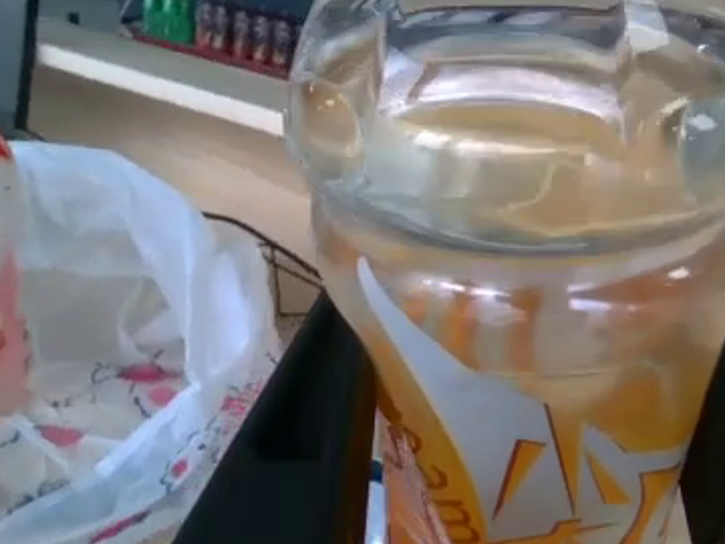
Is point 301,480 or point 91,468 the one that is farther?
point 91,468

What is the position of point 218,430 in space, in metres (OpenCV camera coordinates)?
(-0.085, 0.096, 0.413)

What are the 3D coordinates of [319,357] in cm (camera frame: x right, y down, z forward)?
(-0.6, 1.3, 9.8)

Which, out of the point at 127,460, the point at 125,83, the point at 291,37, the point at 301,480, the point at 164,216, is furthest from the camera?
the point at 291,37

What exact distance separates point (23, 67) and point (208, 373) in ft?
1.42

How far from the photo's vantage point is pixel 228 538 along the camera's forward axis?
0.07 m

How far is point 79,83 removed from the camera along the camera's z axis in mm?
830

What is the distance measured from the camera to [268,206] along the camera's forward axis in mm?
747

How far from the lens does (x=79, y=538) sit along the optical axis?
0.36 metres

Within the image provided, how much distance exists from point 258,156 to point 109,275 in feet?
0.77

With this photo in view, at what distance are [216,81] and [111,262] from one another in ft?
0.73

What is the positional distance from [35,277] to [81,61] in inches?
10.03

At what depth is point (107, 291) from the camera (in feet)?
1.84

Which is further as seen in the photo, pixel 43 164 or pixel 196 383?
pixel 43 164

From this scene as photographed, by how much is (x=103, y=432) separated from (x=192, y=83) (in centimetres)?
33.3

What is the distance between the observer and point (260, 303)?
1.598 feet

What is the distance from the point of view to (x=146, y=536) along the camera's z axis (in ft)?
1.20

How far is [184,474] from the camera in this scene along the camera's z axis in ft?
1.30

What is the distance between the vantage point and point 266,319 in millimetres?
486

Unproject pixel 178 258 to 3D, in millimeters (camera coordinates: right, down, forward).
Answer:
(-124, -8, 478)

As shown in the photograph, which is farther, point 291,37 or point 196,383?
point 291,37

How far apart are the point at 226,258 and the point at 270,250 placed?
248 mm

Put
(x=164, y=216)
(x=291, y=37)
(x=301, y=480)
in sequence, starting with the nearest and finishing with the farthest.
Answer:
(x=301, y=480)
(x=164, y=216)
(x=291, y=37)
